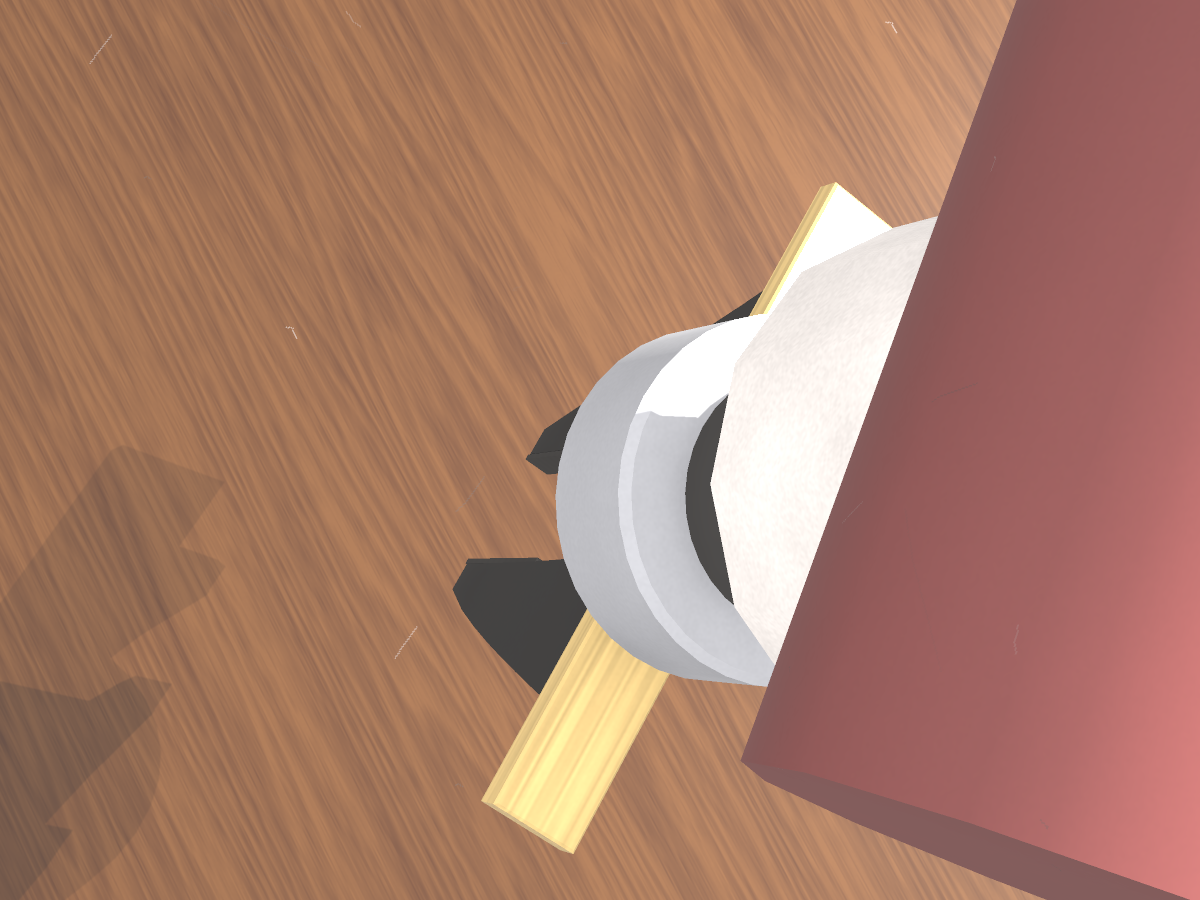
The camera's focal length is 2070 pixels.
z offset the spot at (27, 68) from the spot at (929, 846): 0.300 metres
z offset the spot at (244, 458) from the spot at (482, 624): 0.133 metres
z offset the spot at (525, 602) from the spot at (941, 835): 0.165 metres
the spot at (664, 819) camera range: 0.509 metres
